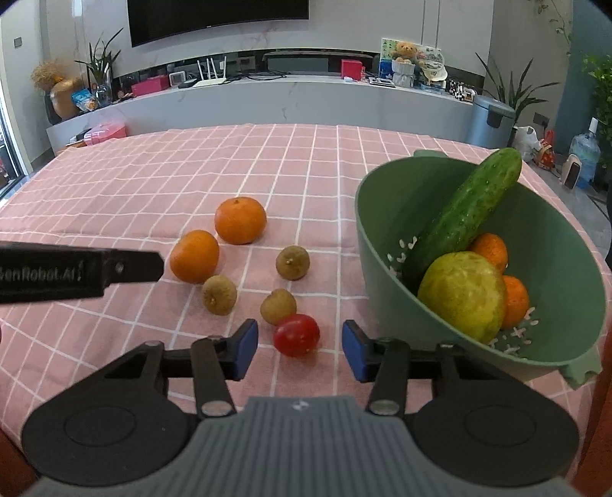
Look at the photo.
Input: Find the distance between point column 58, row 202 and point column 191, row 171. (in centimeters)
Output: ~25.2 centimeters
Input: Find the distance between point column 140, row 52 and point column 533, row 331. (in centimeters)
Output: ~240.1 centimeters
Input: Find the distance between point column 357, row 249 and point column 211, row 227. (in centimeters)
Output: ~14.2 centimeters
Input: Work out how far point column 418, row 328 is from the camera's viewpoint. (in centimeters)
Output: Roughly 12.0 centimeters from the viewpoint.
